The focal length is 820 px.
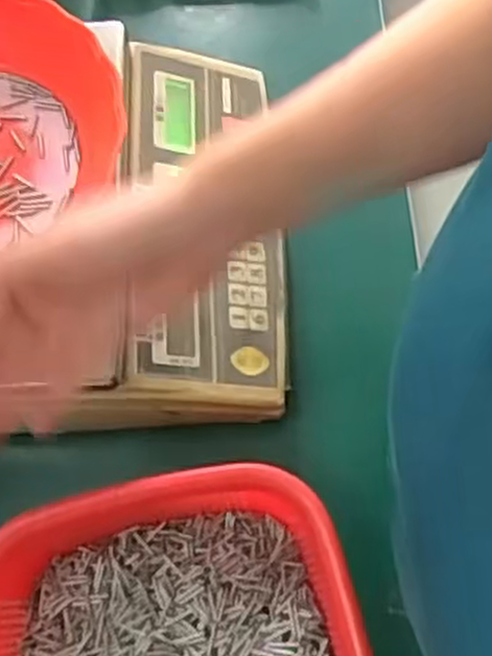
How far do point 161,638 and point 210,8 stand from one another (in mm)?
475

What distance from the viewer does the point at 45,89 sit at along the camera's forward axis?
19.75 inches

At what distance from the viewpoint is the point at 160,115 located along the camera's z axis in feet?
1.766

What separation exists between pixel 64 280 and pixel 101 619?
0.774 feet

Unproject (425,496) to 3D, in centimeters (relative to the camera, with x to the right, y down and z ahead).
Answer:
(4.7, 4.3, 22.1)

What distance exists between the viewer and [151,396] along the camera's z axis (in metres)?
0.486

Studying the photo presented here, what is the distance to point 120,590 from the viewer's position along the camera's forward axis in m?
0.493

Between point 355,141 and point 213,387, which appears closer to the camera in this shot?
point 355,141

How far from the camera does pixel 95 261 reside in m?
0.341

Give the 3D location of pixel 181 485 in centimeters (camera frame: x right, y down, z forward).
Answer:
(-3.7, 8.7, 47.6)

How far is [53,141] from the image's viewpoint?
0.491 meters

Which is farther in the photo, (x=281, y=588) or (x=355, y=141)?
(x=281, y=588)

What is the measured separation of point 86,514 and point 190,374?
97 mm

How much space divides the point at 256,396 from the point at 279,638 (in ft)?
0.437

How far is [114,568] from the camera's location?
1.635 feet

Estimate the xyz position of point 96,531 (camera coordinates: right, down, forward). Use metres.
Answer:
(-0.087, 0.117, 0.496)

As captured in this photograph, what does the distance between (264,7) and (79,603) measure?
473 millimetres

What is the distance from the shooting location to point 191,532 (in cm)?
51.3

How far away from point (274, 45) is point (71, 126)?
26.8 centimetres

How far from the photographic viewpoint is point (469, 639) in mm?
205
